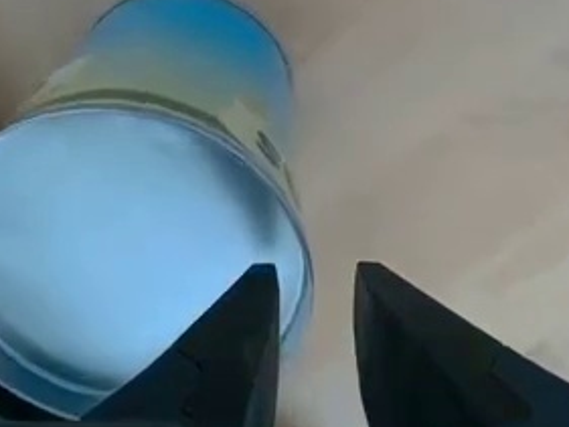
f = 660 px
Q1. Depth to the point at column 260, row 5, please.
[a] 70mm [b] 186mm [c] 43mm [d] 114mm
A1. [b] 186mm

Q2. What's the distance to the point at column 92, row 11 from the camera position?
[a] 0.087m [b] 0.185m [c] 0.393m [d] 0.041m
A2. [b] 0.185m

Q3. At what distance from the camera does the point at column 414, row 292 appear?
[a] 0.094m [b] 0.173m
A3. [a] 0.094m

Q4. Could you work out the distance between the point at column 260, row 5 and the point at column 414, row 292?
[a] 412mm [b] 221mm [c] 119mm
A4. [c] 119mm

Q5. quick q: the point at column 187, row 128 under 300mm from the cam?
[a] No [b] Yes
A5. [b] Yes

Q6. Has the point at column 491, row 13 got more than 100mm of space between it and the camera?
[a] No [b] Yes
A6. [b] Yes

